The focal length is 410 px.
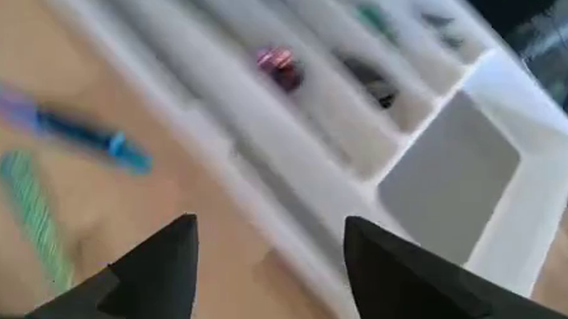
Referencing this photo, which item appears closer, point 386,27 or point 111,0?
point 111,0

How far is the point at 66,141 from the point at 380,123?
0.214 meters

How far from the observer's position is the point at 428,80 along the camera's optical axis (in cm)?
39.9

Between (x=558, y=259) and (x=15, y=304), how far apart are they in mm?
443

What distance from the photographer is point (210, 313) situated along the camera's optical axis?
0.243 meters

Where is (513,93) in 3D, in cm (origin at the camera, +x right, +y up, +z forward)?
(21.9, 6.3, 42.4)

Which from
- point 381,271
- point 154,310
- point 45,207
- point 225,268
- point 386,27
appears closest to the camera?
point 154,310

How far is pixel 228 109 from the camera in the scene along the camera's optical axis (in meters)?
0.306

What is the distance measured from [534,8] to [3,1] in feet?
8.073

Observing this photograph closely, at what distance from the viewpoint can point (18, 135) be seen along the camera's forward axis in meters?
0.231

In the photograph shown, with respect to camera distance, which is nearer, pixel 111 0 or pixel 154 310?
pixel 154 310

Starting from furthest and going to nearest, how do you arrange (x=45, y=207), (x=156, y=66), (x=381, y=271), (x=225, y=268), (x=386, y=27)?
(x=386, y=27)
(x=156, y=66)
(x=225, y=268)
(x=45, y=207)
(x=381, y=271)

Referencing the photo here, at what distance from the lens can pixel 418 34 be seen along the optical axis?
392mm

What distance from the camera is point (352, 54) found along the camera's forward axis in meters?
0.360

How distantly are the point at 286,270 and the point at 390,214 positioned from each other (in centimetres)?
10.4

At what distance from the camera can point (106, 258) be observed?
0.227 m

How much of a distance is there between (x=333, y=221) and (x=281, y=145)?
6.5 cm

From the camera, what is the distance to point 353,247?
101 mm

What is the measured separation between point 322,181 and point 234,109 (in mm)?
83

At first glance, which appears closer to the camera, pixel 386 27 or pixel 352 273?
pixel 352 273

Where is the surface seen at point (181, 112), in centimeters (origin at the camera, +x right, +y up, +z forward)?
(-7.3, 3.3, 28.6)

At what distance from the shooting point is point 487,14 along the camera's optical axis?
2.306 metres

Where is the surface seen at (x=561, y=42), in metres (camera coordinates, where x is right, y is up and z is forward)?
(1.519, 0.646, 2.470)
